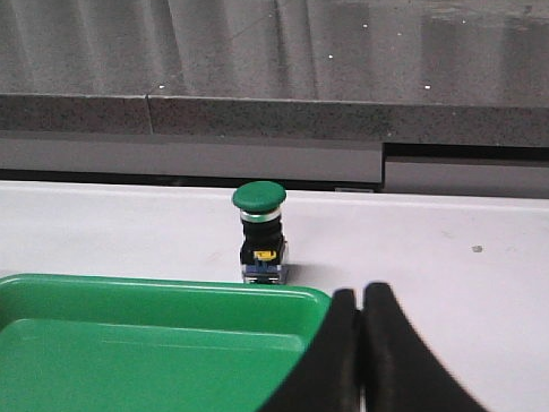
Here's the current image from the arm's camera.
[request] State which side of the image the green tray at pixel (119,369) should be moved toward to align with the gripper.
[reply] right
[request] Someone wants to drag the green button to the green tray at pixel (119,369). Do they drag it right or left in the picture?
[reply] left
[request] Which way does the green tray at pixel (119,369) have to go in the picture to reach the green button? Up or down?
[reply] up
